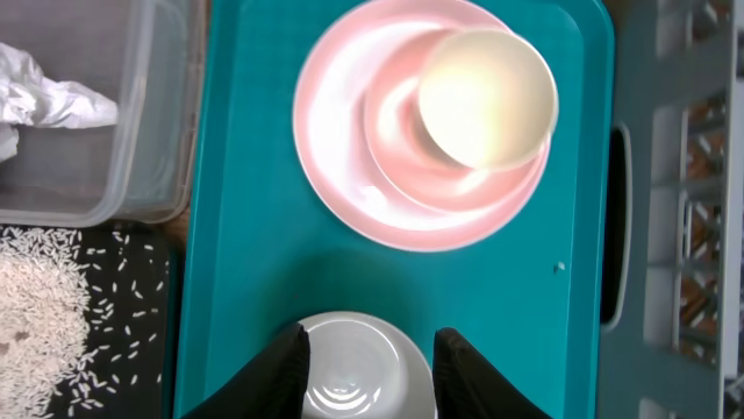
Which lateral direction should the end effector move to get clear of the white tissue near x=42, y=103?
right
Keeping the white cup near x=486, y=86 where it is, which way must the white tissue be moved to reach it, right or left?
right
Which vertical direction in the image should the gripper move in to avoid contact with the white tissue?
down
